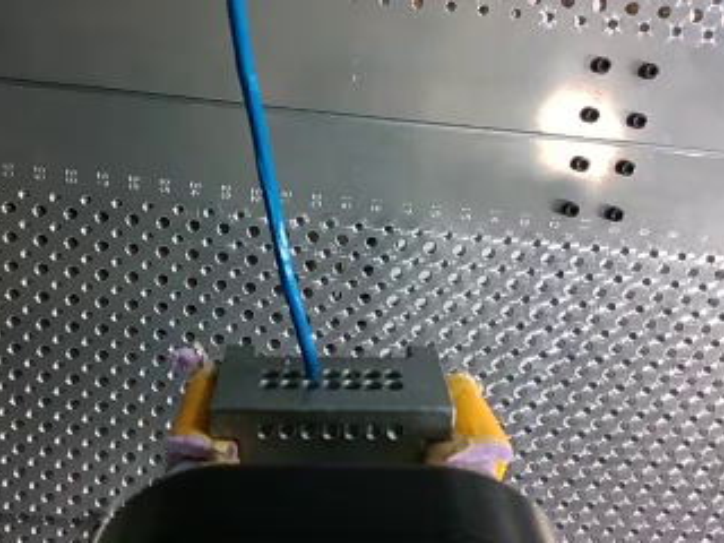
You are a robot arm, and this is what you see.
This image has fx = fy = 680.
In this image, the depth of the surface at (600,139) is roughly 45.1 cm.
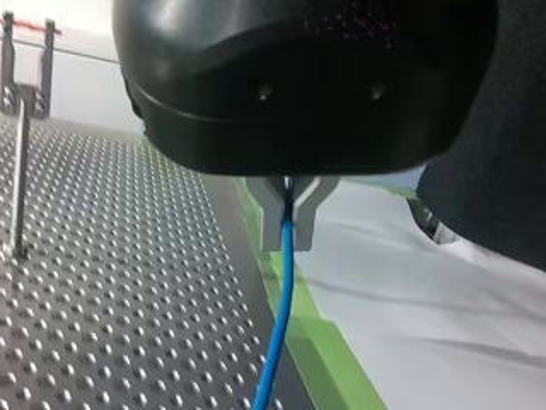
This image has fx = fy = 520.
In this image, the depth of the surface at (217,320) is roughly 37.2 cm.
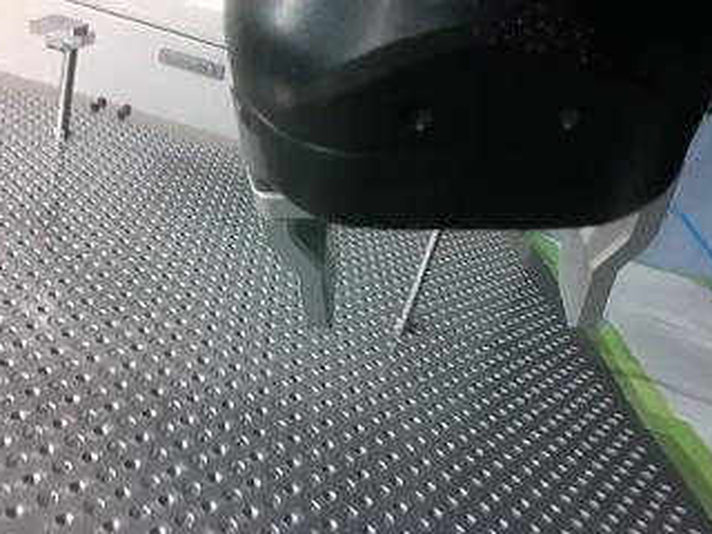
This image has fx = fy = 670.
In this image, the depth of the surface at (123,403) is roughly 37.7 cm.
